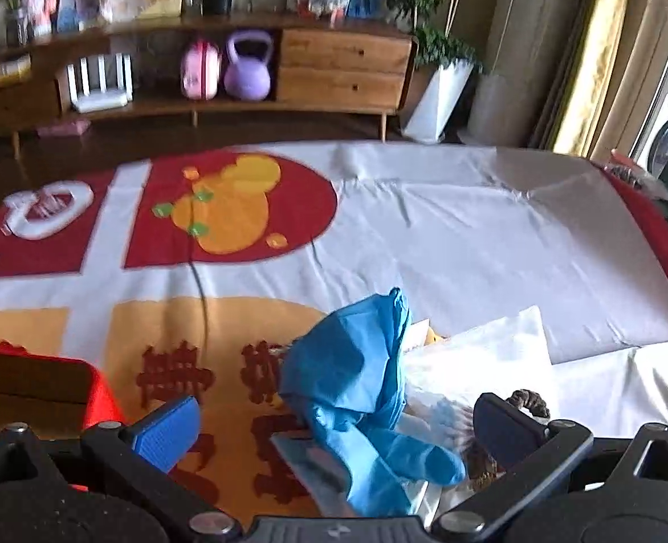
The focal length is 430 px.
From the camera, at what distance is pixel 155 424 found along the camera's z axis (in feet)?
0.329

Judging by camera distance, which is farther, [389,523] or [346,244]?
[346,244]

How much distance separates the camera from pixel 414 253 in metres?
0.412

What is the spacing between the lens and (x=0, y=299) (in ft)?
0.962

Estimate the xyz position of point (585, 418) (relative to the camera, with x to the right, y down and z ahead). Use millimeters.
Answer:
(201, 115, 284)

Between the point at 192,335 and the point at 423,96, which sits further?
the point at 423,96

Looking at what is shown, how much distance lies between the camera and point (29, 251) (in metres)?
0.341

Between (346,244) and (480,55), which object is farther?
(480,55)

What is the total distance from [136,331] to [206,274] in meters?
0.080

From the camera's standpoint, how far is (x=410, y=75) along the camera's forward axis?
61.44 inches

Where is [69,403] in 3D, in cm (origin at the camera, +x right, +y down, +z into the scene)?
(-17.6, 8.5, 23.3)

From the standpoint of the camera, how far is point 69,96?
1.342 m

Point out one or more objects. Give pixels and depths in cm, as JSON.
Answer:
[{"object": "purple kettlebell", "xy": [251, 69], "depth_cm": 142.7}, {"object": "blue glove", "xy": [359, 389], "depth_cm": 21.6}, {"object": "red tin box", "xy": [97, 400], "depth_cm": 18.7}, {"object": "wooden sideboard", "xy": [342, 64], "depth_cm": 147.1}]

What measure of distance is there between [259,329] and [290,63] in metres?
1.380

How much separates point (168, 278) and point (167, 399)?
12.1cm

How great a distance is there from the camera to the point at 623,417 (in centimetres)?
28.7

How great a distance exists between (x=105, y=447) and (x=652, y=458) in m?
0.125

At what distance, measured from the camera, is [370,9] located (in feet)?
5.205
